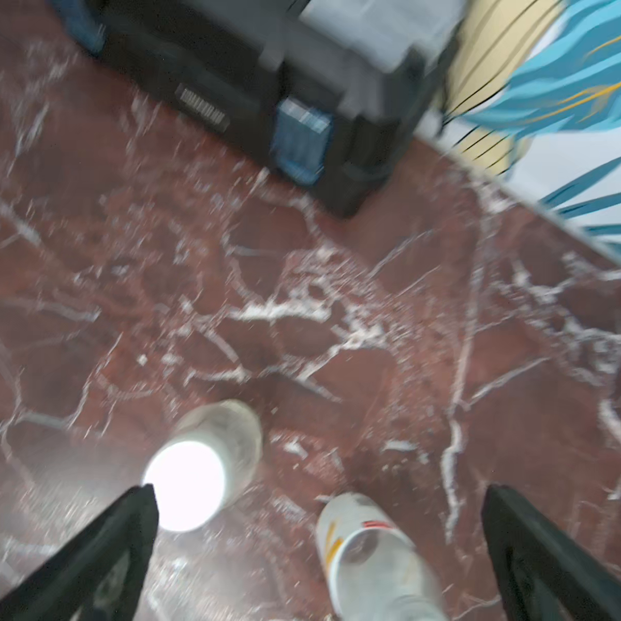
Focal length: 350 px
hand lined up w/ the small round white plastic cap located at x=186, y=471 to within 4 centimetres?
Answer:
nope
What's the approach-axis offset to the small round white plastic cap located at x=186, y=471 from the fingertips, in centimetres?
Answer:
5.3
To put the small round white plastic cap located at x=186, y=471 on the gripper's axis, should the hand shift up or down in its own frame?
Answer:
down
